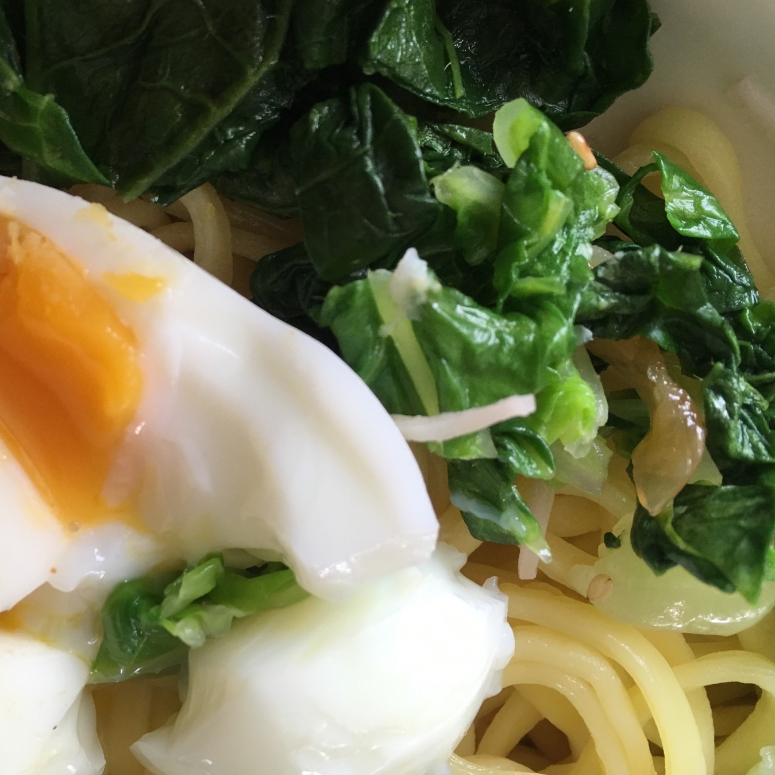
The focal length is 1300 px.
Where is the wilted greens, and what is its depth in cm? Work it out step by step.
Position in the image: (183, 613)
Opposite edges: (91, 666), (289, 569)
Size in pixels = sqrt((289 - 91)^2 + (666 - 569)^2) = 220 px
True size: about 1.7 cm
Distance = focal length * true size / size in pixels = 1300 * 1.7 / 220 = 10.0 cm
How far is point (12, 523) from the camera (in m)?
0.09
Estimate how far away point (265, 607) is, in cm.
10.0
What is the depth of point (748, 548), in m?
0.10
